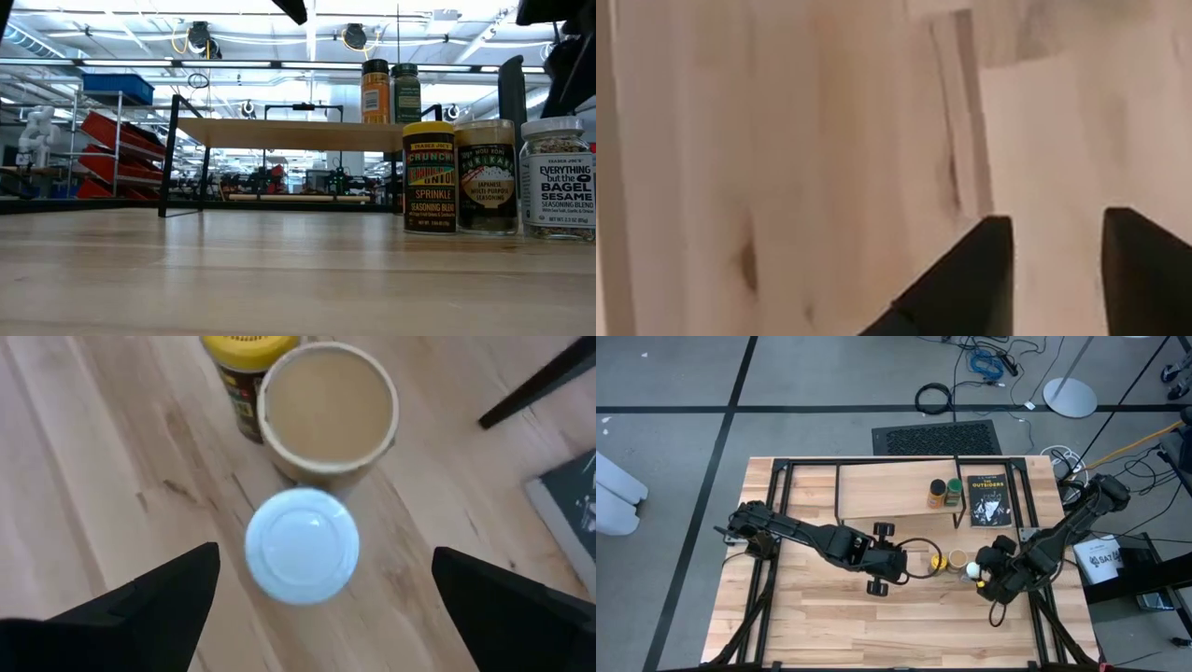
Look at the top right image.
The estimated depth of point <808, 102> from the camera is 37.6 cm.
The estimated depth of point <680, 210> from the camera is 40.7 cm.
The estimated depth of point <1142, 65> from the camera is 30.1 cm.
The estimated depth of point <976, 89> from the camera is 33.6 cm.
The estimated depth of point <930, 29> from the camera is 34.8 cm.
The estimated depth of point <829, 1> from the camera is 37.5 cm.
